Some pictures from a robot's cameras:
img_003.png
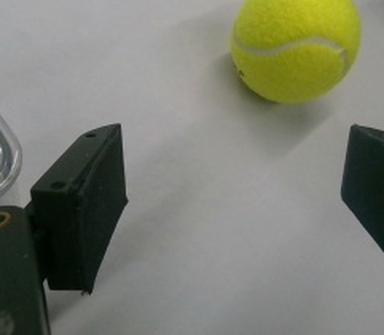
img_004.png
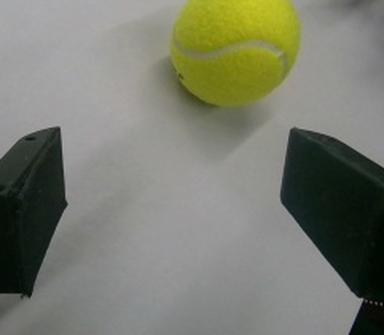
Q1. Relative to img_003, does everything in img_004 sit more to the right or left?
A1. left

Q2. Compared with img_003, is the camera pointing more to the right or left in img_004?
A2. right

